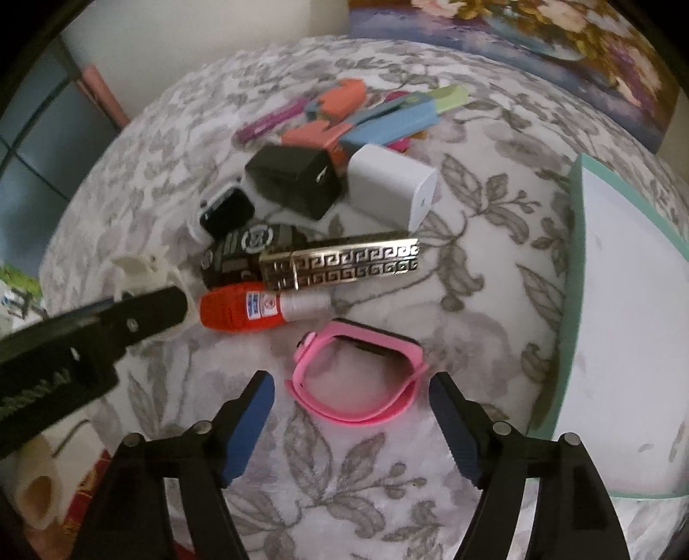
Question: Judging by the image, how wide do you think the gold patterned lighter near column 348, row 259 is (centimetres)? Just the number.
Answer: 2.2

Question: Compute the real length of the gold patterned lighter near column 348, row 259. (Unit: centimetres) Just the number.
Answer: 7.9

